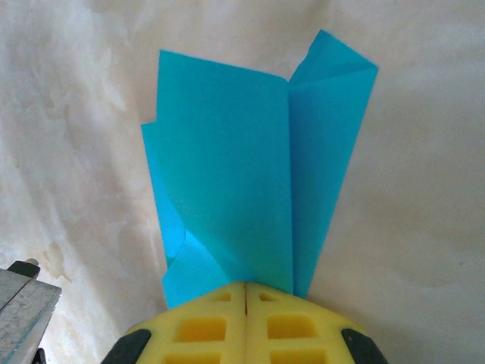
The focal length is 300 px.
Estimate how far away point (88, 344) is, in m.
0.196
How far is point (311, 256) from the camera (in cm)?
7.7
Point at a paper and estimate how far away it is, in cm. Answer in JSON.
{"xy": [248, 147], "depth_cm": 7.8}
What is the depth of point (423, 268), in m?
0.062
